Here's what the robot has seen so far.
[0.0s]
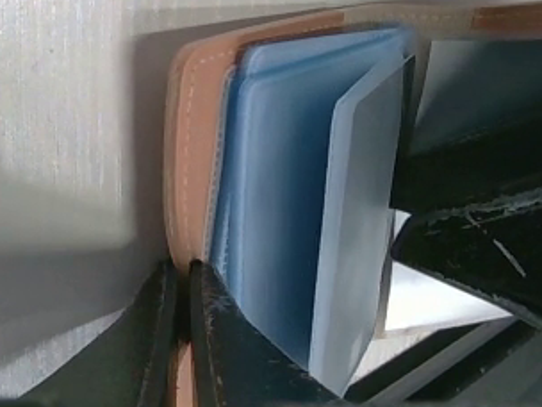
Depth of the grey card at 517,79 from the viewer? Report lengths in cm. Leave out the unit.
18
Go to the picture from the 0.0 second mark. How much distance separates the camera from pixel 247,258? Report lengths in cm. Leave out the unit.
15
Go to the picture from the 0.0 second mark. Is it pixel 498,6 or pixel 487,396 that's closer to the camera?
pixel 498,6
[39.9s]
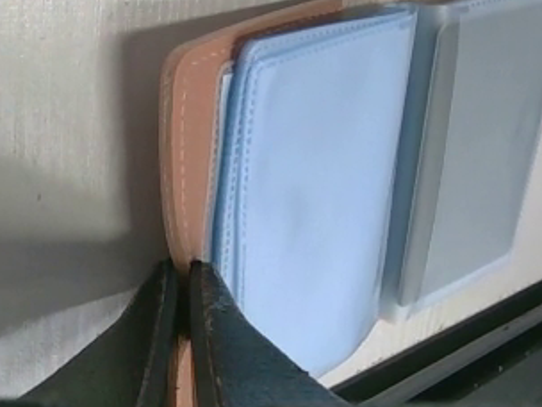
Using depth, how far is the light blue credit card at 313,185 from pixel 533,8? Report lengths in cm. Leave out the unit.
9
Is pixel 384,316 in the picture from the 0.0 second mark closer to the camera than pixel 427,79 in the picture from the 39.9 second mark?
no
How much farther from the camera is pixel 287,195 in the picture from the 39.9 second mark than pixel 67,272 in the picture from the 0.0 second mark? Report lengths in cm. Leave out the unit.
3
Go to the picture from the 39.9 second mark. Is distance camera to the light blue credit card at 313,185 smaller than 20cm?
yes
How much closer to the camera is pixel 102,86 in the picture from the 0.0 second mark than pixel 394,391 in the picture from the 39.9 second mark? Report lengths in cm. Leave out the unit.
15
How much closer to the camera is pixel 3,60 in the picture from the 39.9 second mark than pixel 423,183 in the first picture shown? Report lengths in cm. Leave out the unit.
8
